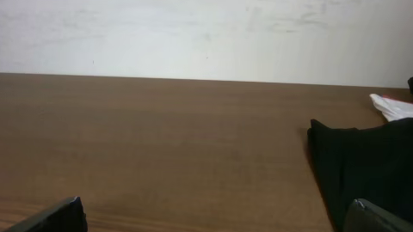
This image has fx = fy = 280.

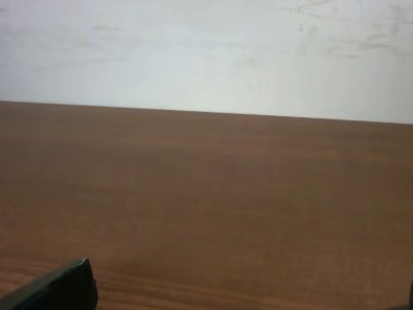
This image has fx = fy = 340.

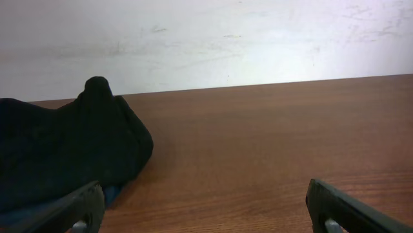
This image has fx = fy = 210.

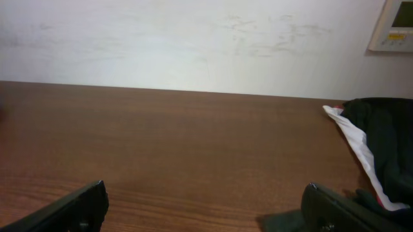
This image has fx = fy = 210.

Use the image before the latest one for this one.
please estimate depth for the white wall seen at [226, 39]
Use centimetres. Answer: 56.7
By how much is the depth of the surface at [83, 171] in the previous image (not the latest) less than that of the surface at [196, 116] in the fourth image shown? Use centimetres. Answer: 25.1
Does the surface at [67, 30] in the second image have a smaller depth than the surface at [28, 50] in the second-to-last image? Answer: no
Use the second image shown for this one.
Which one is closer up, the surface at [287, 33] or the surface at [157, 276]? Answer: surface at [157, 276]
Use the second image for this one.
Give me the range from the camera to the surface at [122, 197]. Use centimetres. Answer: 43.3
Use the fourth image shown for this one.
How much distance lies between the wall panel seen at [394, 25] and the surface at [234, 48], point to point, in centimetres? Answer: 37.3
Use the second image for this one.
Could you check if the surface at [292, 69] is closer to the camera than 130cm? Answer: yes
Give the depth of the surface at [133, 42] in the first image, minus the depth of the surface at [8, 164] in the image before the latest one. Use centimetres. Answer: 32.7
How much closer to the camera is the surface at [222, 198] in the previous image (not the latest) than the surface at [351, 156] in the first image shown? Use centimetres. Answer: 8.1
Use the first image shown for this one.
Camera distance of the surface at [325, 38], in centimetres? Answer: 55.9
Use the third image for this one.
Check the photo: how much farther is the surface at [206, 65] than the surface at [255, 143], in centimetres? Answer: 19.6
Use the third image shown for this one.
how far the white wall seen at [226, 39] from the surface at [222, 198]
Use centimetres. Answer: 42.5
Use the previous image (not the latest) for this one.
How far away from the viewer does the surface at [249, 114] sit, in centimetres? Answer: 49.4
